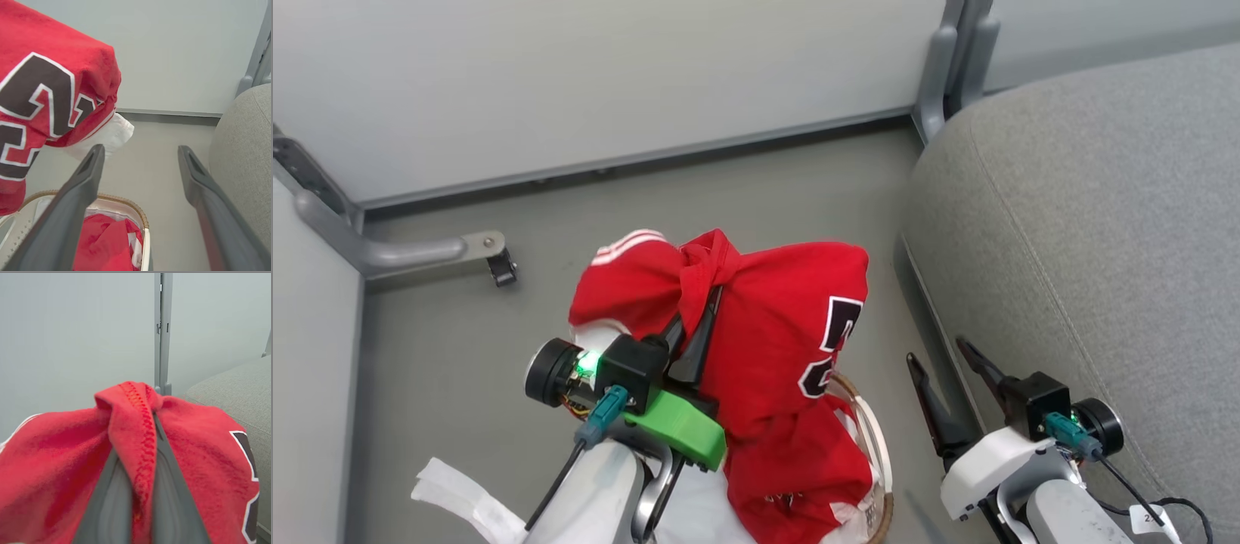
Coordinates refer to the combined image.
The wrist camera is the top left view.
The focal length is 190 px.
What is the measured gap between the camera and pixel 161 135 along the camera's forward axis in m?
0.727

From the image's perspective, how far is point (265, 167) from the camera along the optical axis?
251 mm

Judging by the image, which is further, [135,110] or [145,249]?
[135,110]

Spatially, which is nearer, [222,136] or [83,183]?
[83,183]

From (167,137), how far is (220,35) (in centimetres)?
37.4

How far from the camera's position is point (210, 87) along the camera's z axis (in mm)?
634

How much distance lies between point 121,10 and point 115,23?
0.042 metres

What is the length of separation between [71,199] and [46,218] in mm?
12

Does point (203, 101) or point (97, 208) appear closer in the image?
point (97, 208)

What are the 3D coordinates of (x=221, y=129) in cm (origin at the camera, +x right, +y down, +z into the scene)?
(19.0, -1.5, 41.0)

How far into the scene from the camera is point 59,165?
63.7cm

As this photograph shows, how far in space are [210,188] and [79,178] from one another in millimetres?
58

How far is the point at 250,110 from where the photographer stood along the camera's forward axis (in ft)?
1.070

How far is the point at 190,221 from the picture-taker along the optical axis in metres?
0.465

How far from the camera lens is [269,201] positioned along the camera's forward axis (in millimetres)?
227

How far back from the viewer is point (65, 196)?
7.5 centimetres

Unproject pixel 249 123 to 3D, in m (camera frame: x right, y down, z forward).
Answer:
(0.195, -0.021, 0.314)
